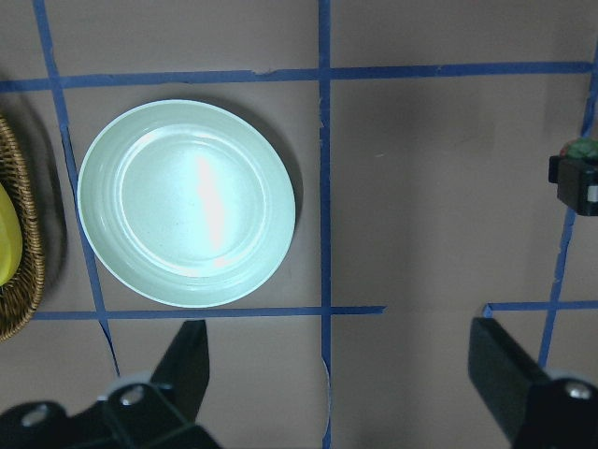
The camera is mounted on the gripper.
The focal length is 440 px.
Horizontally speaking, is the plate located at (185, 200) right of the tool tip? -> no
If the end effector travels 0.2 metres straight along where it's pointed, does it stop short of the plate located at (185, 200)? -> yes
